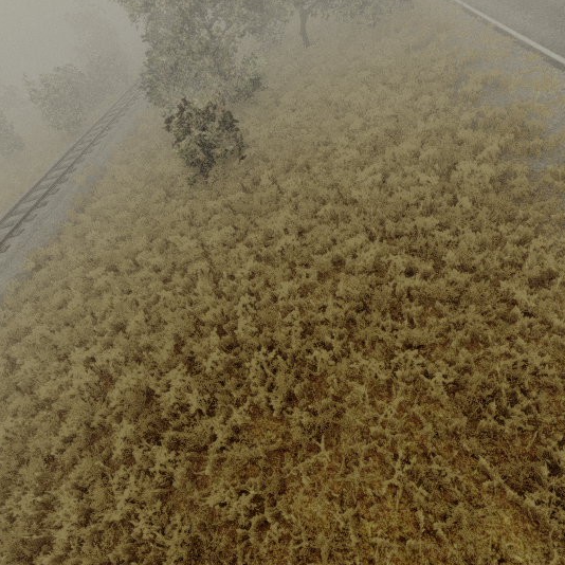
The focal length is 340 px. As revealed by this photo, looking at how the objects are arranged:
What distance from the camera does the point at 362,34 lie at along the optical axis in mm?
19381

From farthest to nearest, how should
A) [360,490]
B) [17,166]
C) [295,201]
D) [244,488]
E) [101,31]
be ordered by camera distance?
[101,31] > [17,166] > [295,201] > [244,488] > [360,490]

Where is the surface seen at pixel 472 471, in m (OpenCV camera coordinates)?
(2.80, 2.75, 5.16)

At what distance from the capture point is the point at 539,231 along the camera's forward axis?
7.29 m

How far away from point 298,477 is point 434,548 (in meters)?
2.09

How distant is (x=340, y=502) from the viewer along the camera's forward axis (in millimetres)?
5444

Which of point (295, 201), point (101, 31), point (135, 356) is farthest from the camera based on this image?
point (101, 31)

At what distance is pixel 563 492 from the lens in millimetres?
4460

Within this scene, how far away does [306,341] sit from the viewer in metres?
7.15

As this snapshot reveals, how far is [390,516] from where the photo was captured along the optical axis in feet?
16.8

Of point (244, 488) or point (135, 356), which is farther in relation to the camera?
point (135, 356)

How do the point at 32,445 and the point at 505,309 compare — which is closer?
the point at 505,309

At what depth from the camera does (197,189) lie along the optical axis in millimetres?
12599

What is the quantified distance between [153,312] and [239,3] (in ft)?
44.6

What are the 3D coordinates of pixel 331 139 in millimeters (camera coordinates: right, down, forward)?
(1835, -5364, 12226)

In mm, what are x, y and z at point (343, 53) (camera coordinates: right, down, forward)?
(3418, -12885, 18102)

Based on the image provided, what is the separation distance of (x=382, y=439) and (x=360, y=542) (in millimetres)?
1384

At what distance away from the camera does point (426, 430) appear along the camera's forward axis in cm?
539

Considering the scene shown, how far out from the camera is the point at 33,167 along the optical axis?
21.2m

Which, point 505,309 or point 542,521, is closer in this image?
point 542,521

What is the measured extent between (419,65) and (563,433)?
1498cm

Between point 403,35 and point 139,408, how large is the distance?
69.2 feet

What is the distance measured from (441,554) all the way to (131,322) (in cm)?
751
